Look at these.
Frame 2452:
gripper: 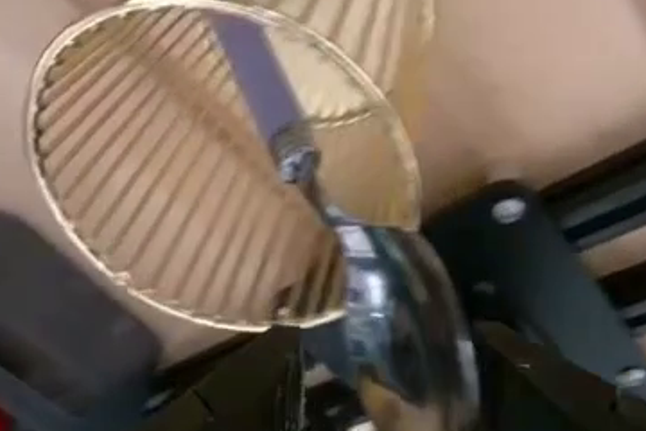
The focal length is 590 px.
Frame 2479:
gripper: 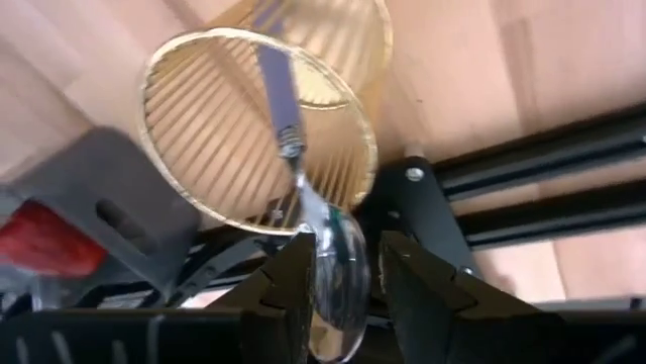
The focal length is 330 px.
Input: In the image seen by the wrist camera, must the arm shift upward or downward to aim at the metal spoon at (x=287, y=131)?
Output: up
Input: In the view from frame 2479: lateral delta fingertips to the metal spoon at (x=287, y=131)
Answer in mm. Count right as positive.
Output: -22
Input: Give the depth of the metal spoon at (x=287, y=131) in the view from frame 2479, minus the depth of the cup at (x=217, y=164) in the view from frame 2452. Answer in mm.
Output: -115
